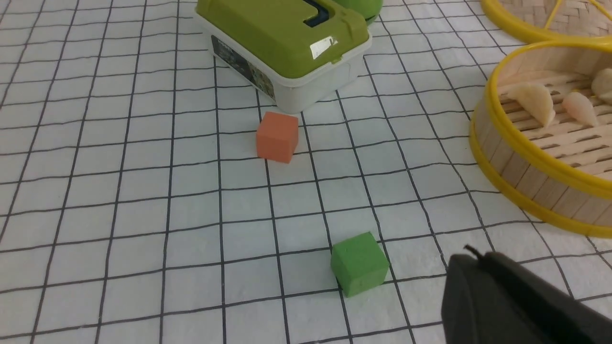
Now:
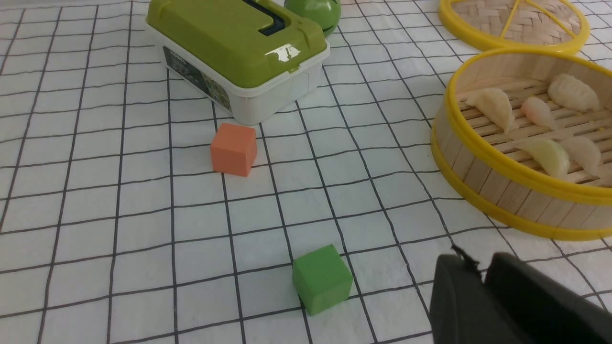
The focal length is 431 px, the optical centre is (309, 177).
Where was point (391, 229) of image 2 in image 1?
[427, 219]
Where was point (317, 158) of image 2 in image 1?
[356, 148]
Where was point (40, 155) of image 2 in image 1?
[98, 137]
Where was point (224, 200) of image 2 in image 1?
[267, 185]
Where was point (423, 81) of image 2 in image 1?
[464, 72]
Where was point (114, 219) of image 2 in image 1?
[166, 198]
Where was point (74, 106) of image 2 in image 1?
[128, 91]
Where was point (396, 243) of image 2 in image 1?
[430, 233]
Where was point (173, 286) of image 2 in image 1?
[221, 263]
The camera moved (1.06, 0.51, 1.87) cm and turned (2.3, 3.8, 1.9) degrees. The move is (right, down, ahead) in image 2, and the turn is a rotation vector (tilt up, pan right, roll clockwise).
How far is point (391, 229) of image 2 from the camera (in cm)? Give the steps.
In image 1: (427, 219)
Lens distortion: small
Without the rotation = (427, 219) rotated by (-2.3, -3.8, -1.9) degrees = (399, 232)
Disparity in x = 399 - 391 = 8 px, too small to triangulate
Depth ≈ 39.7 cm
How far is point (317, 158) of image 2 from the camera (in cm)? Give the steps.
In image 1: (356, 148)
Lens distortion: small
Without the rotation = (356, 148) rotated by (-2.3, -3.8, -1.9) degrees = (326, 164)
Disparity in x = 326 - 317 = 9 px, too small to triangulate
Depth ≈ 45.1 cm
